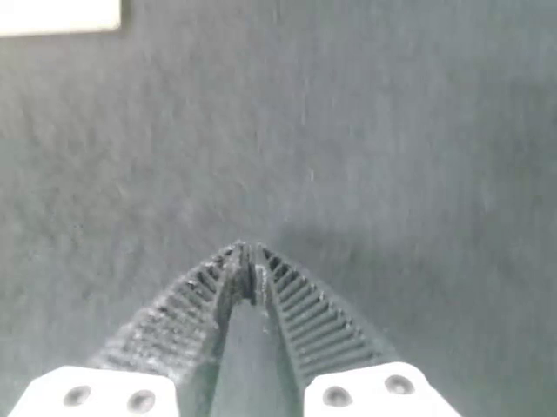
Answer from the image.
In the actual world, the point at (147, 364) is how far from the tray at (60, 16)? Answer in a sentence.
My estimate is 14.4 cm.
The point at (94, 142) and the point at (147, 364): which is further from the camera? Answer in a sentence.
My answer is the point at (94, 142).
the point at (184, 299) or the tray at (60, 16) nearer to camera
Tell me briefly.
Looks like the point at (184, 299).
Give me the direct distance from the point at (325, 200) to the point at (381, 156). Tell me briefly.
Around 2.8 cm, point to point.
Any idea how far the point at (124, 43) is from the point at (94, 142)? Tell me briefly.
approx 4.2 cm
Find the distance between the point at (184, 299) and the point at (397, 231). Tell me briefly.
Around 8.3 cm.
Depth estimate for the point at (124, 43), please. Tell me briefly.
15.8 cm, roughly.
